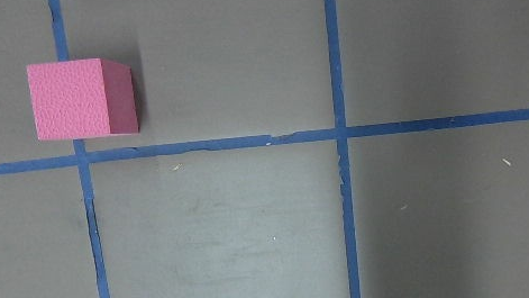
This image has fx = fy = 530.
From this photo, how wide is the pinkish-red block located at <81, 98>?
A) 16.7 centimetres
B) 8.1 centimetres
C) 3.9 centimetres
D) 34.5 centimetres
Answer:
B
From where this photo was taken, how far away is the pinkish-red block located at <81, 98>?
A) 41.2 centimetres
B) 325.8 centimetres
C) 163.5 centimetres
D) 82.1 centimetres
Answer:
A
